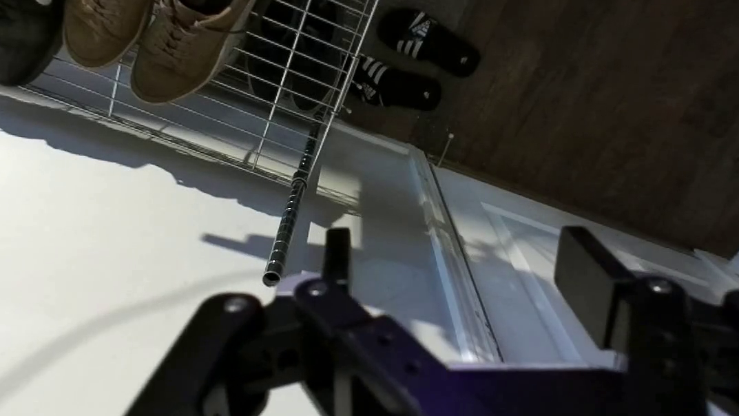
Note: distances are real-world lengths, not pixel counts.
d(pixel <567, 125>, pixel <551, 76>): 4.5 in
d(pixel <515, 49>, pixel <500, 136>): 7.0 in
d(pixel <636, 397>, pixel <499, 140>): 41.3 in
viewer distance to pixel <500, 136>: 42.6 in
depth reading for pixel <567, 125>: 42.1 in
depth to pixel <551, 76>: 40.3 in
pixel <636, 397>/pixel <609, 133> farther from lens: Pixel <609, 133>
